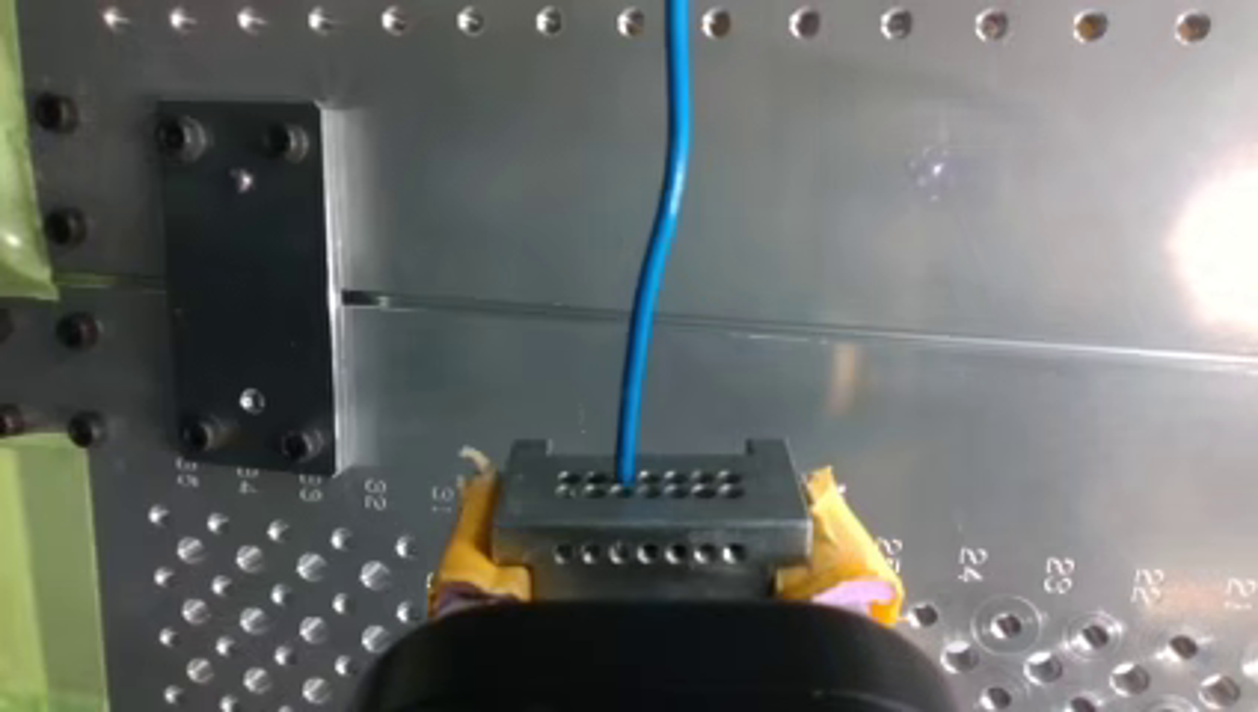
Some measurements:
If I'm looking through this camera, how far away is the green tape at column 25, row 256? Reply in plain English.
Close to 257 mm.
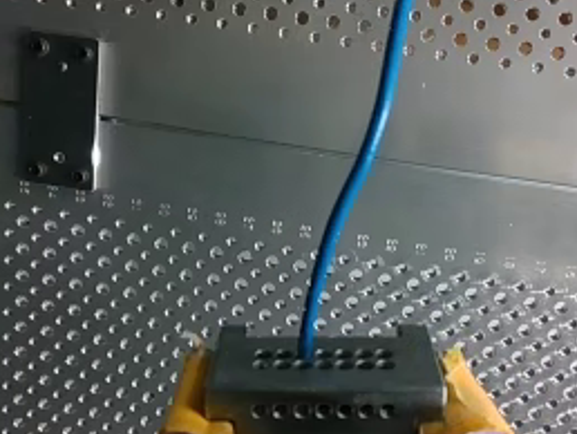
If I'm looking through this camera, how far away is the black bracket at column 59, row 57? Reply in plain English.
Close to 444 mm.
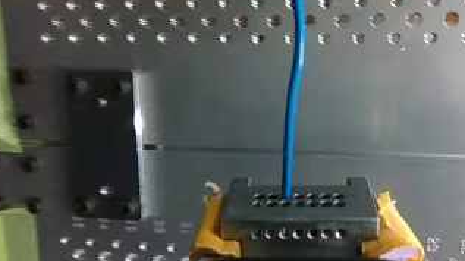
If I'm looking through this camera, how far away is the black bracket at column 104, row 138? Reply in plain English.
Close to 290 mm.
